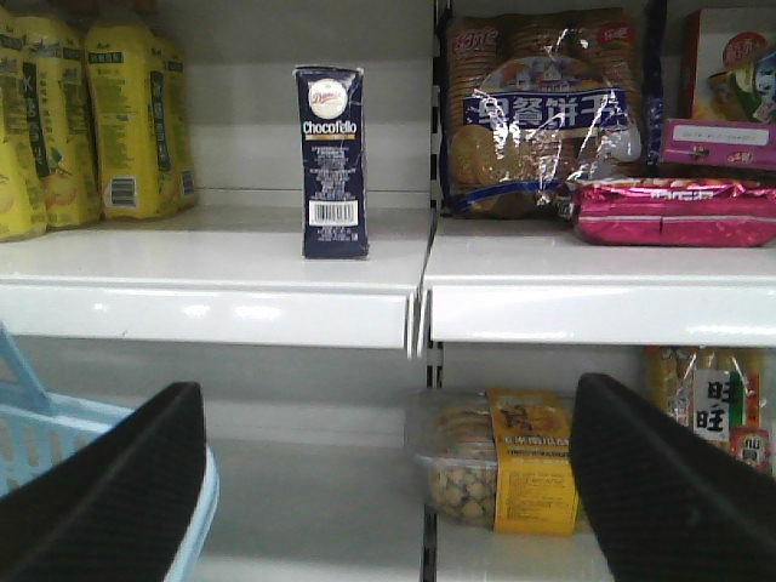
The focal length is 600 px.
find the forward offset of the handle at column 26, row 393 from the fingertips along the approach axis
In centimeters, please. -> Approximately 22.3 cm
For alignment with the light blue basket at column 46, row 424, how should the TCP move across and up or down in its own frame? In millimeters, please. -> Left 216 mm and down 161 mm
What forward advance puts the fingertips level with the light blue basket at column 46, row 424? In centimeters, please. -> Approximately 22.7 cm
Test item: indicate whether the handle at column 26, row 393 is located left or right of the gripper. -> Left
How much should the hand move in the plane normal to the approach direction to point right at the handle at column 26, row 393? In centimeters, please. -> Left 22.2 cm and down 13.5 cm
